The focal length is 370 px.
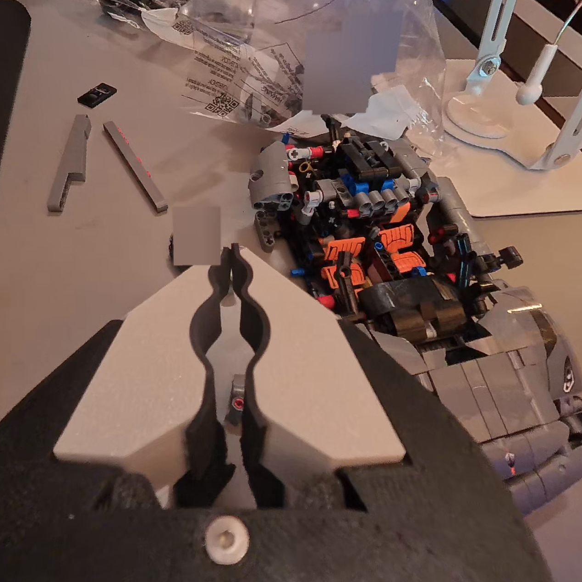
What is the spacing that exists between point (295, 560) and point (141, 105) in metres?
0.348

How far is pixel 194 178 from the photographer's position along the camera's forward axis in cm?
27.1

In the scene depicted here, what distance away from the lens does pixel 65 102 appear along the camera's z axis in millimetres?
283

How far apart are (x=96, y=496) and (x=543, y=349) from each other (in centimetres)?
20.5

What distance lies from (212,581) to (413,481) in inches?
1.40

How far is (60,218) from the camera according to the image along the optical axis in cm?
22.4

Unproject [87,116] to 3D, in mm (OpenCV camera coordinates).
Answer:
(-169, -143, 275)

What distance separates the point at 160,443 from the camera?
6.3 cm

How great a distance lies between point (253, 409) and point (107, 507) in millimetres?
30

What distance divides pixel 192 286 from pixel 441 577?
8.0 cm

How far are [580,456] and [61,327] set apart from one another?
0.260 m

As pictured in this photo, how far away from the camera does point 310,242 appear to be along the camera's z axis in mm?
229

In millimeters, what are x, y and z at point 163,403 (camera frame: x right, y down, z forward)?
(-26, 22, 70)

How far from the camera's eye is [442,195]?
24.2 cm

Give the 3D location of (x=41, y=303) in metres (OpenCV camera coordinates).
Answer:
(-0.145, 0.007, 0.191)

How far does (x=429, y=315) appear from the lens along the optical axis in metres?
0.199

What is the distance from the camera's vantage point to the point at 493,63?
0.402 m

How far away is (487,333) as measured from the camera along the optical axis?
0.197 m
